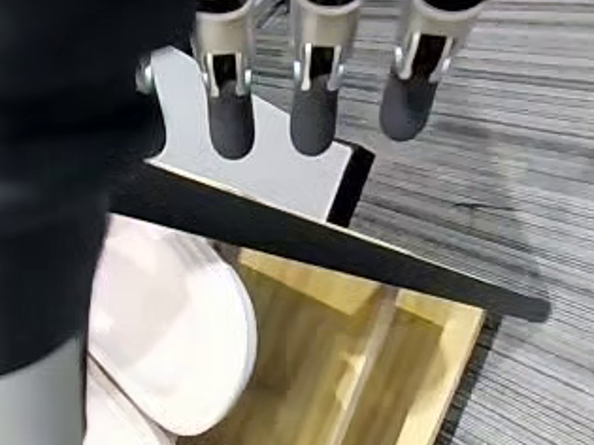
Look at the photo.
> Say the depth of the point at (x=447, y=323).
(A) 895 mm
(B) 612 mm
B
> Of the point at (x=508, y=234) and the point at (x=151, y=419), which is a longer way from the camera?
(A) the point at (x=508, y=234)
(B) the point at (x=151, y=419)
A
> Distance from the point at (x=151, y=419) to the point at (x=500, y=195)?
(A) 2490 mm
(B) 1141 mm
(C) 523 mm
C
